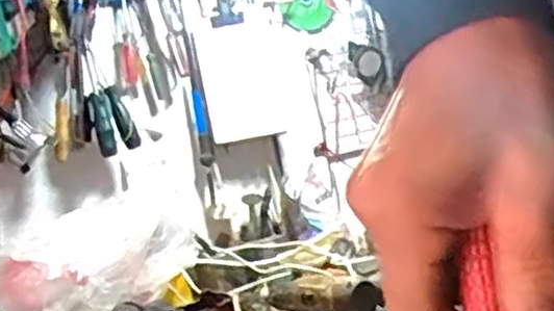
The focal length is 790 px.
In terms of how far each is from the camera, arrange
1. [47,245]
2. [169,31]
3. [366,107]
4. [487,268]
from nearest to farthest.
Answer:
1. [487,268]
2. [47,245]
3. [169,31]
4. [366,107]

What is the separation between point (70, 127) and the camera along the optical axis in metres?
1.165

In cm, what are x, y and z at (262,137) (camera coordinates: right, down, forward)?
(-2.3, -2.9, 130.1)

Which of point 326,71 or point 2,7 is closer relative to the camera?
point 2,7

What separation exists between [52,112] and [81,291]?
1.079 feet

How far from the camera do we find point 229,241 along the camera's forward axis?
4.194 feet

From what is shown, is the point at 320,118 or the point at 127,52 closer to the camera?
the point at 127,52

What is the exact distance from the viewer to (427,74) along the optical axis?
28.8 cm

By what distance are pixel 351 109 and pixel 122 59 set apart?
15.89 inches

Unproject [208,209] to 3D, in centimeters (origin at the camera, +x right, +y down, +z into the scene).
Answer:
(-11.1, 8.9, 129.2)

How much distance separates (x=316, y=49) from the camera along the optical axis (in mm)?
1349

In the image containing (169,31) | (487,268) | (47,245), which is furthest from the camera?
(169,31)

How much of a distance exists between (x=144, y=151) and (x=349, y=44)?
400 millimetres

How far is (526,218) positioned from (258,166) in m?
1.033

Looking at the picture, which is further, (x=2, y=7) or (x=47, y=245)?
(x=2, y=7)

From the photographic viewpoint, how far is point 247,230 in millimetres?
1285

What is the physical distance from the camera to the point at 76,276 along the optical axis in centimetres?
94.3

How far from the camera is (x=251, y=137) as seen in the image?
1.290 metres

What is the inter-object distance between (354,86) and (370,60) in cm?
5.5

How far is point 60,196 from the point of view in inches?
47.08

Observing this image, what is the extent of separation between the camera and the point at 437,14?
142.1cm

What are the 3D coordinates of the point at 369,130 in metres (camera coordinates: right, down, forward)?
(0.162, -0.044, 1.399)

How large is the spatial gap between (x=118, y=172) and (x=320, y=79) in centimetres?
38.0
